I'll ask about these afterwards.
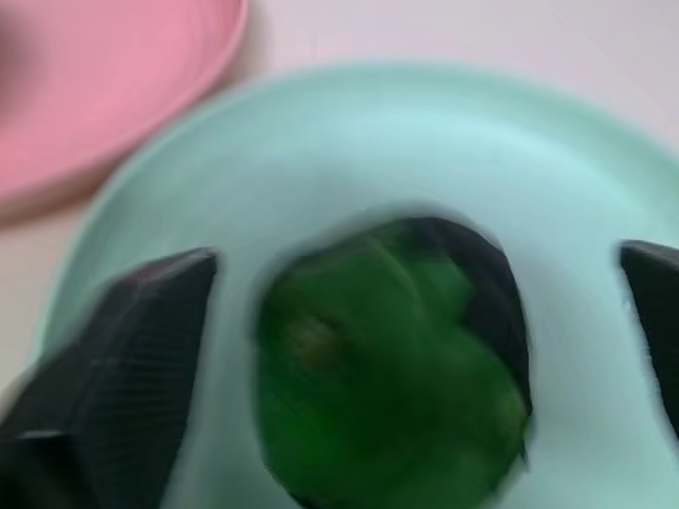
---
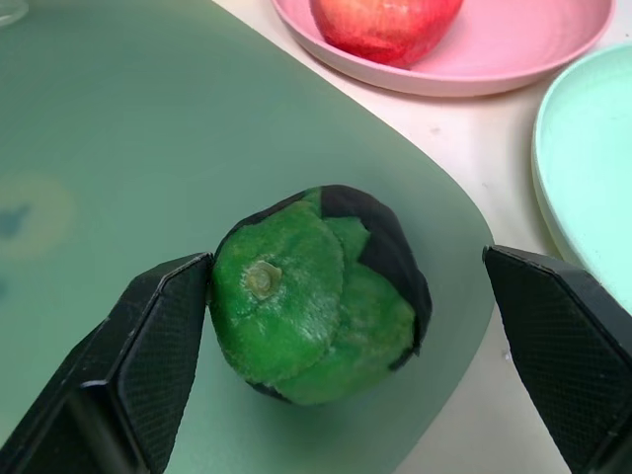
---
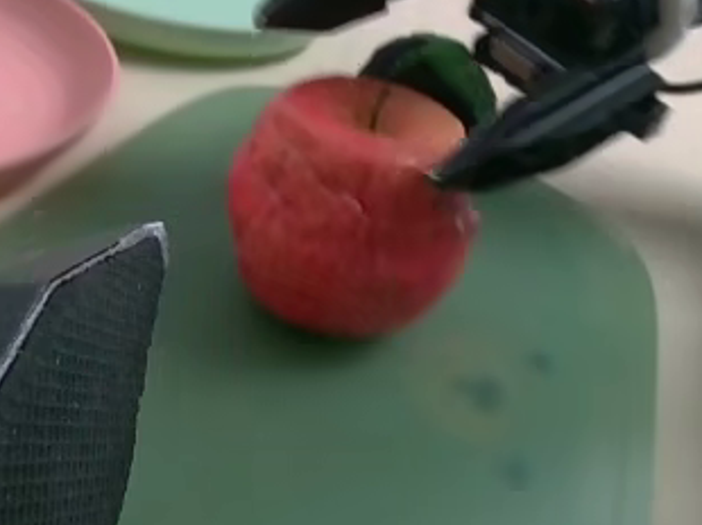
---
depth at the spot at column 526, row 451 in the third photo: 266 mm.
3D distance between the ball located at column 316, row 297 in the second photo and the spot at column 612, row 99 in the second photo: 197 mm.
